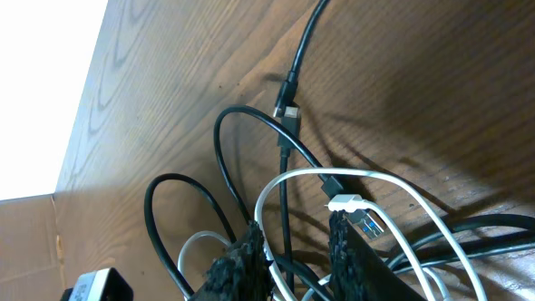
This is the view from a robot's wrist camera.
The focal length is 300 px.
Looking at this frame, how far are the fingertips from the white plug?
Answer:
~73 millimeters
